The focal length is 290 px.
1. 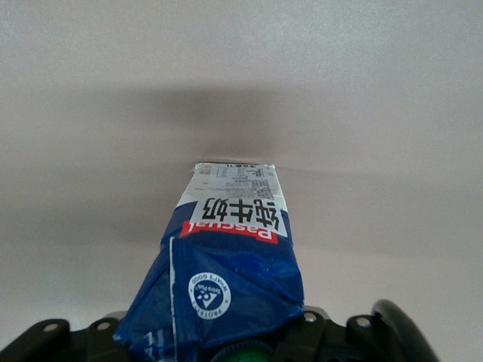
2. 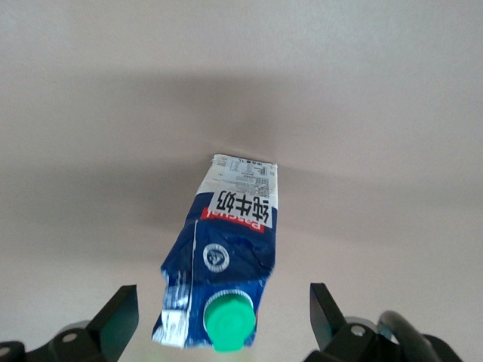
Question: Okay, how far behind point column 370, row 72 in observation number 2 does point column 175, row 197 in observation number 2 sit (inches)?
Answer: roughly 3.0 inches

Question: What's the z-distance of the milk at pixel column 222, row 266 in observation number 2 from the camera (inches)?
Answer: roughly 7.3 inches

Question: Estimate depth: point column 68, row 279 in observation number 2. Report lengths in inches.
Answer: roughly 17.7 inches

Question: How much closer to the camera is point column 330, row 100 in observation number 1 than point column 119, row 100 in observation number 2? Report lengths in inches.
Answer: 3.1 inches

